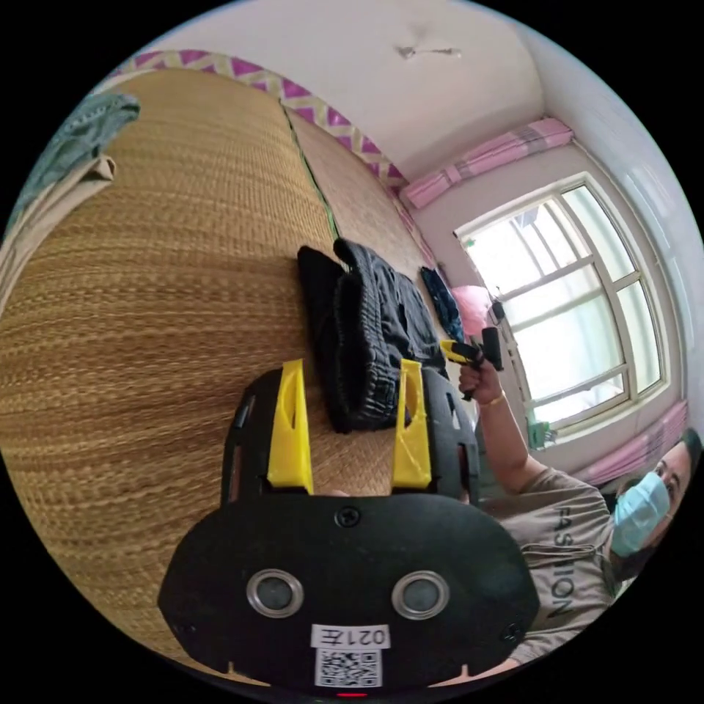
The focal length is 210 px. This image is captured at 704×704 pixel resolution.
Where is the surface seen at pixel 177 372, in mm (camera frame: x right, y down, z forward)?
(-120, 10, 109)

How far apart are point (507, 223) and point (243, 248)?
87.69 inches

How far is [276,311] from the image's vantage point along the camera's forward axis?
0.635 ft

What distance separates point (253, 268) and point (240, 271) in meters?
0.017

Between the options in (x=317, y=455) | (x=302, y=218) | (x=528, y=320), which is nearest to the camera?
(x=317, y=455)

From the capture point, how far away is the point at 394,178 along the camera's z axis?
154.2 cm

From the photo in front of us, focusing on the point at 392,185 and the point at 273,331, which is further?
the point at 392,185

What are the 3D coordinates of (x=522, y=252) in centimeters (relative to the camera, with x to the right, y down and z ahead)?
(149.1, -93.1, 133.0)

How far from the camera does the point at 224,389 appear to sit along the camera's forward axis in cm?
13.3

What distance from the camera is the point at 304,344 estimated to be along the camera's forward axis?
0.209 m

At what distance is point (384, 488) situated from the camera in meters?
0.225

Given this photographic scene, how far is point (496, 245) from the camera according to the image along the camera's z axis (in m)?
1.450

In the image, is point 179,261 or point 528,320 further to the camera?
point 528,320

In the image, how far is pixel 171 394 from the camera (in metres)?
0.102

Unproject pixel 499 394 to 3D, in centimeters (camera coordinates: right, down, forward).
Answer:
(33.8, 8.7, 40.9)

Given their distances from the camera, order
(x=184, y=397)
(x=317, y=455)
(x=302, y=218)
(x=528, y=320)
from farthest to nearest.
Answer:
(x=528, y=320), (x=302, y=218), (x=317, y=455), (x=184, y=397)

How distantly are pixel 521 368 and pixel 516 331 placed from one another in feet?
1.049

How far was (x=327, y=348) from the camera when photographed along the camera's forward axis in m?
0.202

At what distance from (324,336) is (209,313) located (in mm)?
108

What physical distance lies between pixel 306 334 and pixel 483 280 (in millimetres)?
1855

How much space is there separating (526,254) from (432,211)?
0.951 m

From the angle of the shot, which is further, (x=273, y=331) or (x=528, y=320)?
(x=528, y=320)

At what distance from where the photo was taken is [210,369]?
5.08 inches
